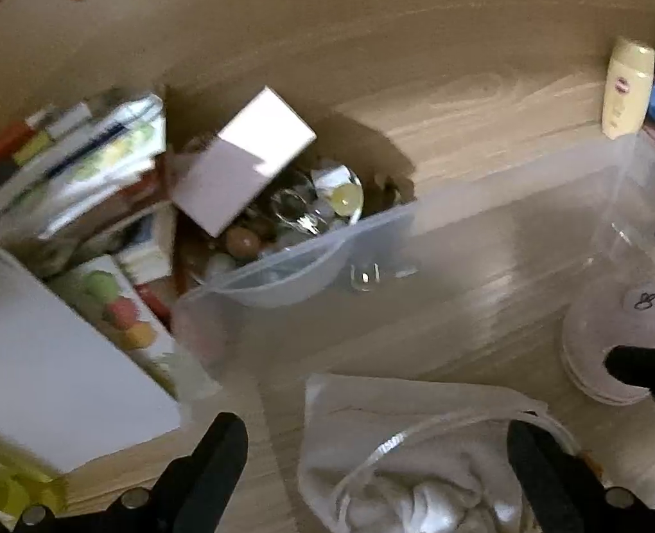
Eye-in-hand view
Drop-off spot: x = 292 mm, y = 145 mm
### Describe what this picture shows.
A gripper with two black fingers is above a wood-grain surface holding a clear plastic bin, a pale drawstring bag, a cream bottle, boxes and a jumble of small items.

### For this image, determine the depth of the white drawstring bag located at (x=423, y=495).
Approximately 4.2 inches.

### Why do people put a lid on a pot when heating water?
A lid keeps the heat in, so the water boils sooner.

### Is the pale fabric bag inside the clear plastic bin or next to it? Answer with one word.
Next

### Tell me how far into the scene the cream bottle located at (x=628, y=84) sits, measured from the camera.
Approximately 9.1 inches.

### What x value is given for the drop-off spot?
The x value given is 292 mm.

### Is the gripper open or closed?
The gripper is open.

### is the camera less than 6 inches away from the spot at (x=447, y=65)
No.

